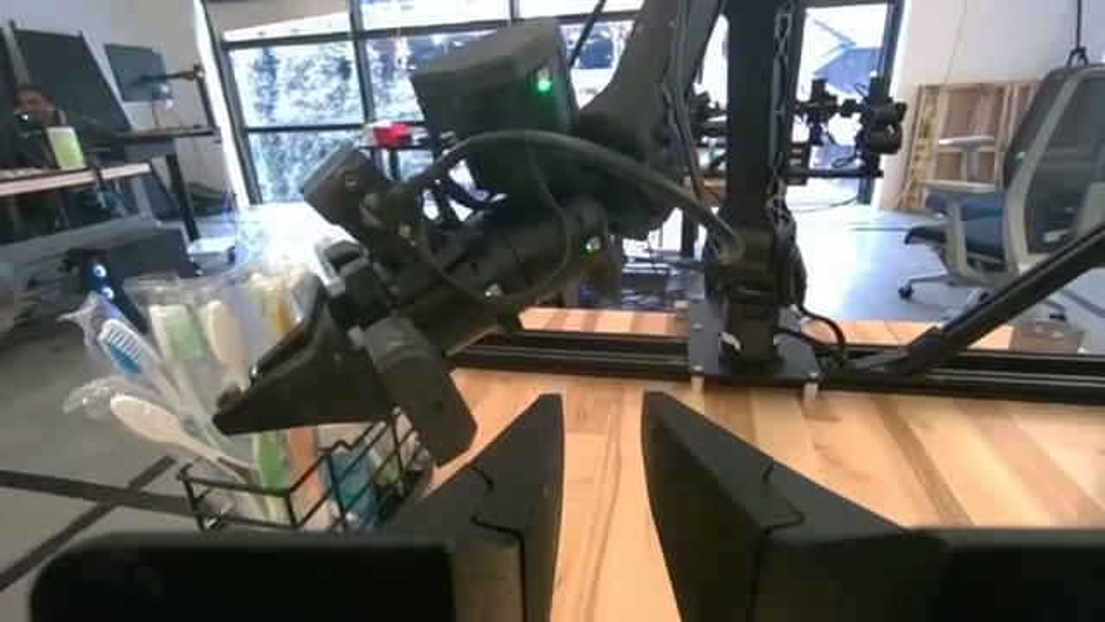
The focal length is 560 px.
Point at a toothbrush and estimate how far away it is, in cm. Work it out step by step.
Pixel: (128, 348)
Opposite edges: (101, 324), (181, 404)
Size in the image = sqrt((181 - 101)^2 + (404 - 324)^2) = 113 px
Actual size: about 5.3 cm
Distance = focal length * actual size / size in the image = 560 * 5.3 / 113 = 26.3 cm
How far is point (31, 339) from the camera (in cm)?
307.0
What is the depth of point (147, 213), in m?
3.356
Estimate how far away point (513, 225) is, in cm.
25.8
